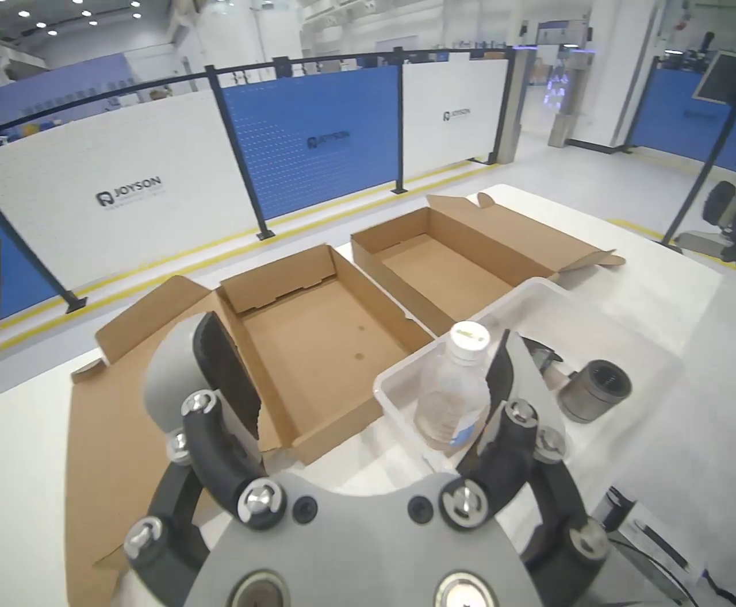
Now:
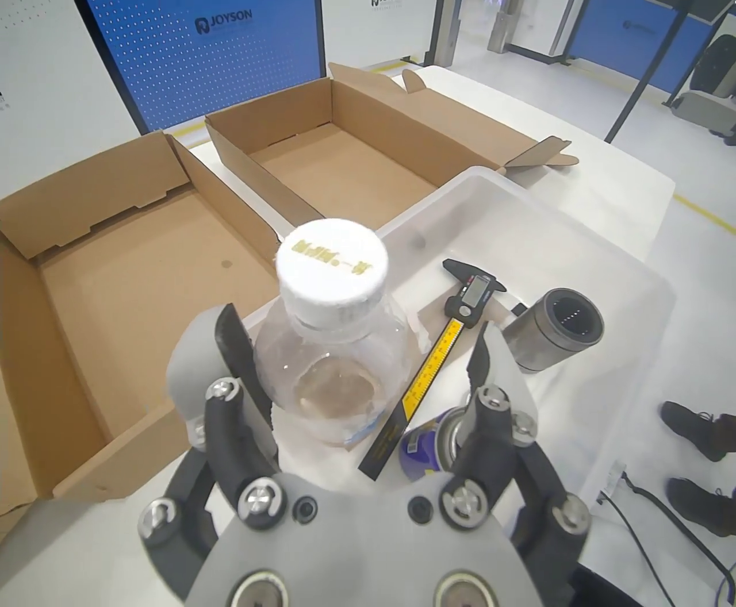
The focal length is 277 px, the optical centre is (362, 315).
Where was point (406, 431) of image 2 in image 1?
hidden
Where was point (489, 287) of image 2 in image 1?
[549, 357]
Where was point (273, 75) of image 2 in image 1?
[360, 177]
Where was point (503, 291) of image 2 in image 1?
[561, 361]
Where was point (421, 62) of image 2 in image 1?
[485, 161]
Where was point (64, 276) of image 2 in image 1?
[260, 326]
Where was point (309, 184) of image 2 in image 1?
[412, 277]
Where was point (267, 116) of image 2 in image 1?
[384, 232]
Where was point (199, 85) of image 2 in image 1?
[304, 186]
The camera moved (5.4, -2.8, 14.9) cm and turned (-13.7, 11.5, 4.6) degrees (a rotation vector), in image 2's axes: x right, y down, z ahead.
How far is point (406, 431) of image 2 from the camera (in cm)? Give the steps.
Same point in image 1: hidden, so can't triangulate
Depth by eye ≈ 22.4 cm
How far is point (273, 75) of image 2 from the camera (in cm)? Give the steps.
Same point in image 1: (360, 177)
Lens distortion: too large to triangulate
Depth by eye ≈ 202.8 cm
